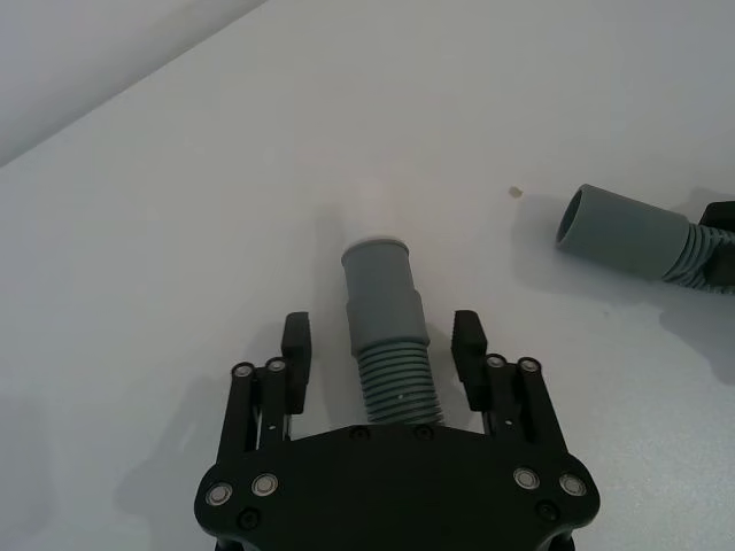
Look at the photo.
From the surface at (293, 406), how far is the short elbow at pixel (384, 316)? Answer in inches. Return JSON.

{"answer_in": 1.7}

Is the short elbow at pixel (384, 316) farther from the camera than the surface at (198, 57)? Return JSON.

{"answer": false}

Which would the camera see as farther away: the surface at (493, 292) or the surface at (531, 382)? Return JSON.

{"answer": "surface at (493, 292)"}

